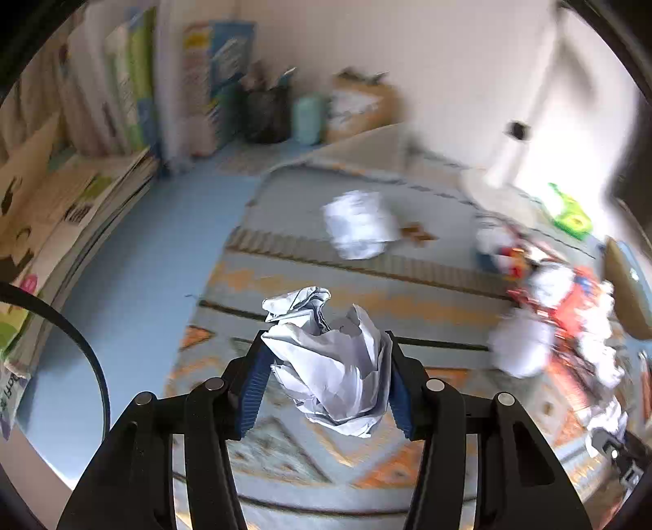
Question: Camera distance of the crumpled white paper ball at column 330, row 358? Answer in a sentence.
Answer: The crumpled white paper ball at column 330, row 358 sits about 9.0cm away.

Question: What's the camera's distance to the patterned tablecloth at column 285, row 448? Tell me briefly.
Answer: Maybe 12.3cm.

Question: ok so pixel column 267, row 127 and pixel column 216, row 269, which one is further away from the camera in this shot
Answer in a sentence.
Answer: Pixel column 267, row 127 is further.

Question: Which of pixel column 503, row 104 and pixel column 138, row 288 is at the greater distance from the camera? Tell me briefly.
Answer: pixel column 503, row 104

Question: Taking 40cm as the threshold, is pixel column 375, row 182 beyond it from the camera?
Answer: No

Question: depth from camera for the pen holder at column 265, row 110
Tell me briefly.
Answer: Around 31.4cm.

